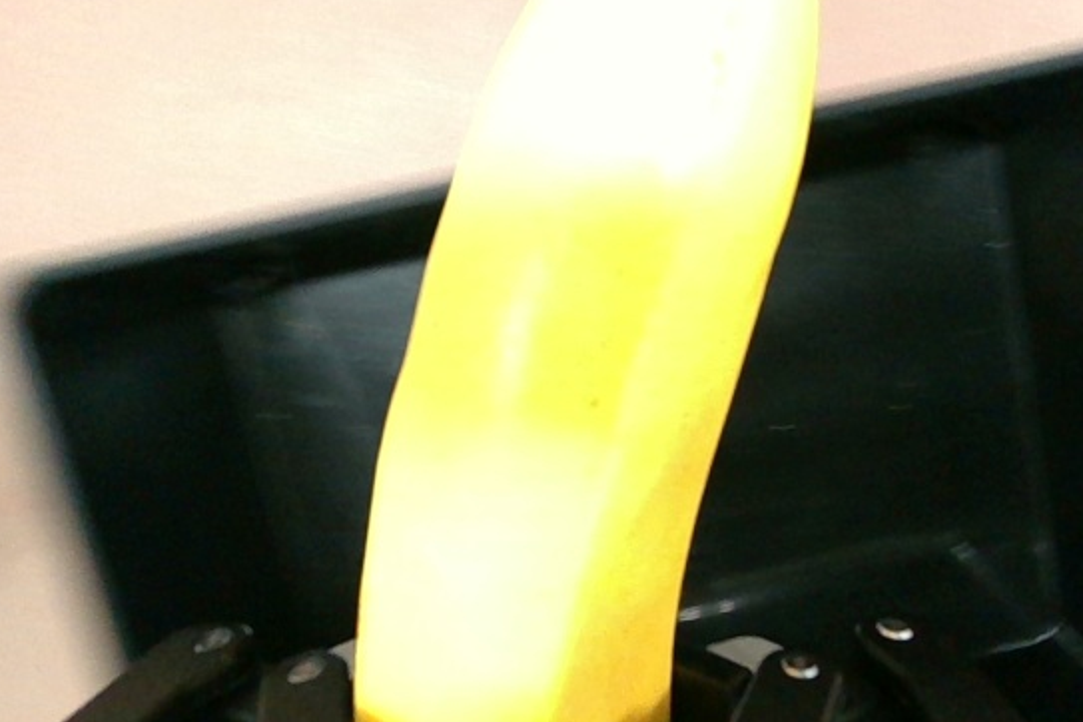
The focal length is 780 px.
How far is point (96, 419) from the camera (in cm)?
21.6
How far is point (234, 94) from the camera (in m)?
0.288
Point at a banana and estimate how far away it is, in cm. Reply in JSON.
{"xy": [627, 182], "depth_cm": 7.4}
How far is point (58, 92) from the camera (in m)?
0.286
